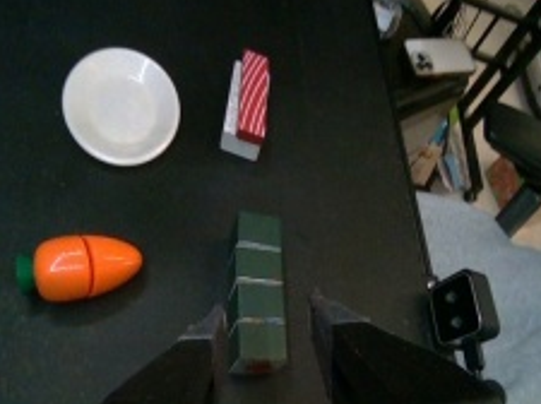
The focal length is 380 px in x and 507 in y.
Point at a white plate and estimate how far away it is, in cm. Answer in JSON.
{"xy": [126, 104], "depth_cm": 36.4}
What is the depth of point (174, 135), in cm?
36.1
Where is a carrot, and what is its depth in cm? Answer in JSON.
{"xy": [85, 268], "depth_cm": 27.3}
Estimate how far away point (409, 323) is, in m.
0.367
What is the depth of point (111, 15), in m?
0.396
